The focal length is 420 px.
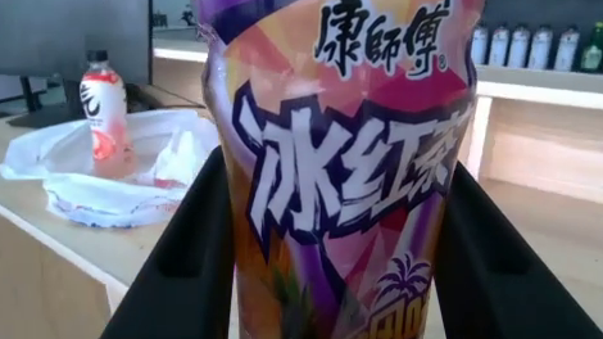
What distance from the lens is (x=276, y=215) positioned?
0.084 meters

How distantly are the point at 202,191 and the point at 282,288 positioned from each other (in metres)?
0.029

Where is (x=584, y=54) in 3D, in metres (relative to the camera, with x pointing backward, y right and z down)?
(-1.556, 1.055, -0.429)

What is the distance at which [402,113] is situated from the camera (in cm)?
7.4

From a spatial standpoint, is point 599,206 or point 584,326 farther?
point 599,206

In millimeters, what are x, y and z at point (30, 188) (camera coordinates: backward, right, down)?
(-652, -430, 30)

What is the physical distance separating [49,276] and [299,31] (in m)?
1.297

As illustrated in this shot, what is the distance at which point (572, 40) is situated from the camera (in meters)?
1.568

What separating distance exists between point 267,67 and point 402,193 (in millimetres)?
36

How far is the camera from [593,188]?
21.43 inches

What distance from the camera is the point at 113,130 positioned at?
0.645 metres

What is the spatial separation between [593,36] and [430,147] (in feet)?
6.367

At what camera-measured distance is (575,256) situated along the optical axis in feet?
1.498

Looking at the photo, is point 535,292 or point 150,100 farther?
point 150,100

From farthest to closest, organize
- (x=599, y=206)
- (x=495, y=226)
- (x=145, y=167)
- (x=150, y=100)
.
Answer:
(x=150, y=100) > (x=145, y=167) > (x=599, y=206) > (x=495, y=226)

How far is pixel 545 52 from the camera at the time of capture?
64.97 inches

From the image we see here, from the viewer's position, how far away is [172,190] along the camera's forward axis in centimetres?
51.9

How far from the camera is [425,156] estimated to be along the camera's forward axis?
0.081 m

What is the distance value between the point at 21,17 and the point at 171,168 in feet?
2.456

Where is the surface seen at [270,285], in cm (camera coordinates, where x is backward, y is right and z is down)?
(-9.3, -0.7, 2.6)

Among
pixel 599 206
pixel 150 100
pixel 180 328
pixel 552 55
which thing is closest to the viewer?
pixel 180 328

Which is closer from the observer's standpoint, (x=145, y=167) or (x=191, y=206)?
(x=191, y=206)

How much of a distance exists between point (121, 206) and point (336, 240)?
0.497 metres
